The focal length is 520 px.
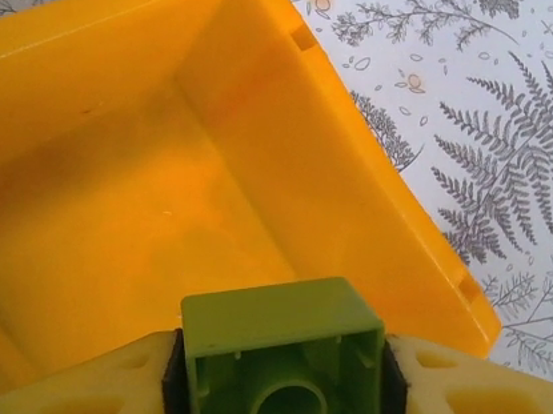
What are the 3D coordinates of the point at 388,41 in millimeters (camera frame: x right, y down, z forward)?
(58, -86, 264)

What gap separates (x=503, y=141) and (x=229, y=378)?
0.809ft

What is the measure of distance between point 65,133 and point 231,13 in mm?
76

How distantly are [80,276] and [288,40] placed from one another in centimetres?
10.7

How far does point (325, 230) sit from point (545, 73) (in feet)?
0.71

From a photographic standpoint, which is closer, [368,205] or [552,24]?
[368,205]

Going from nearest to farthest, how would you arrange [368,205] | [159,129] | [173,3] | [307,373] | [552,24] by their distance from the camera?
[307,373]
[173,3]
[368,205]
[159,129]
[552,24]

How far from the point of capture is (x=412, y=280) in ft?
0.55

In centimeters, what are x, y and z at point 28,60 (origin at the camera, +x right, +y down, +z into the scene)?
(-5.8, -3.4, 11.9)

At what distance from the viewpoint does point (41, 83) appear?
134 mm

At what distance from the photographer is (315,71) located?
147 mm

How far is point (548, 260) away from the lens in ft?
0.93

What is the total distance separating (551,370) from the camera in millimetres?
270

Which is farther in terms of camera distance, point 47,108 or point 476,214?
point 476,214

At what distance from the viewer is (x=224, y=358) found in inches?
3.53

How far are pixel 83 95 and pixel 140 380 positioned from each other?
0.368ft

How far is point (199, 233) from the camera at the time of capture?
0.20 meters

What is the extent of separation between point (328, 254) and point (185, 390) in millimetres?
111

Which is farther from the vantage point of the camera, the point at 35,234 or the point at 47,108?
the point at 35,234

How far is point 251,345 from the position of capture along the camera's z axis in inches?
3.27

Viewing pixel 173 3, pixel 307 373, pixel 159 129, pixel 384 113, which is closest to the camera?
pixel 307 373

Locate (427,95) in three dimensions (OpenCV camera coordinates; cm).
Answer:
(7.9, -5.9, 26.9)

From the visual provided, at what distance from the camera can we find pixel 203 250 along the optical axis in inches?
7.90
